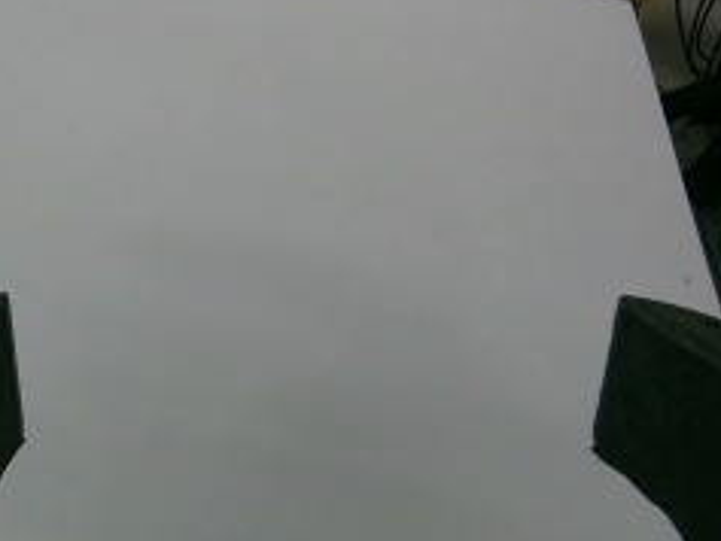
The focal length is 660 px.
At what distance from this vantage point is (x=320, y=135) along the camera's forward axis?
0.831 feet

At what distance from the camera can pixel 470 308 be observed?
21.6cm

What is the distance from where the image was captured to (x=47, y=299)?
177 mm

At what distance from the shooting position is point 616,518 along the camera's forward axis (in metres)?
0.183

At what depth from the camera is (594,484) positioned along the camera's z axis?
0.616 feet

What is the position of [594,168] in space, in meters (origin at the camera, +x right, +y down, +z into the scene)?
(0.090, -0.040, 0.280)

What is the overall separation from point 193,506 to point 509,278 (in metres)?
0.128

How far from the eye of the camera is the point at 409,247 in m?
0.226

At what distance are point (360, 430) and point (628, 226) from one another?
14.1 cm

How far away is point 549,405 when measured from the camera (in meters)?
0.200

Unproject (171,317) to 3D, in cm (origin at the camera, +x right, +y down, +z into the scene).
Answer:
(-5.4, 1.4, 18.4)

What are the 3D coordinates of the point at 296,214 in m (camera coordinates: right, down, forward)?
(-0.022, -0.019, 0.223)

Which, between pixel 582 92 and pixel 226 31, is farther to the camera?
pixel 582 92

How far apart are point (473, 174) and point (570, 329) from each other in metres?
0.071

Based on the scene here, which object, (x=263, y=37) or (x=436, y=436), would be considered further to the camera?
(x=263, y=37)

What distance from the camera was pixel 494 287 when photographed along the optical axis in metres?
0.225

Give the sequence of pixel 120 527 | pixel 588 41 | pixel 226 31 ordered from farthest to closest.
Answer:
pixel 588 41 → pixel 226 31 → pixel 120 527

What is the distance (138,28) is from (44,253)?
0.424 ft

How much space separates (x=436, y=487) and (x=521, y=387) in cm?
4.4

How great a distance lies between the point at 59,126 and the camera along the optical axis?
22.2 centimetres

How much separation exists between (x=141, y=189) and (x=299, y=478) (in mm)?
109

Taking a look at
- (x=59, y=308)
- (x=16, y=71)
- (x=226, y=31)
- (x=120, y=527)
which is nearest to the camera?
(x=120, y=527)

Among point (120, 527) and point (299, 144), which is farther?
point (299, 144)
